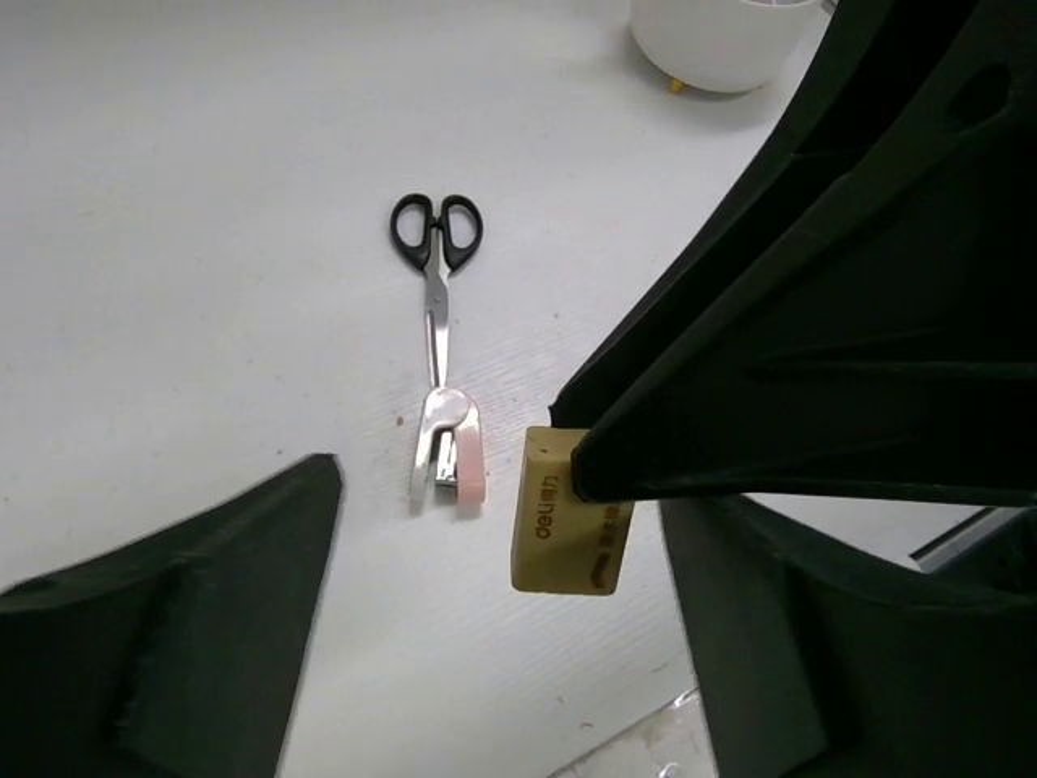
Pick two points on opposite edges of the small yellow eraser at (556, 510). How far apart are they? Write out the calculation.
Physical size ≈ 2.2 cm
Opposite edges: (517, 506), (629, 520)
Size in the image = √((629 − 517)² + (520 − 506)²) = 113 px
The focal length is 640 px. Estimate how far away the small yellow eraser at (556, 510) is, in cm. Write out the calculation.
Depth = focal length × physical size / size in the image = 640 × 2.2 / 113 = 12.5 cm
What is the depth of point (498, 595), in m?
0.344
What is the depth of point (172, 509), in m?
0.338
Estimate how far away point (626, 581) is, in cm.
35.8
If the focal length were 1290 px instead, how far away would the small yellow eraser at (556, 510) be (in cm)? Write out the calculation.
Depth = focal length × physical size / size in the image = 1290 × 2.2 / 113 = 25.1 cm
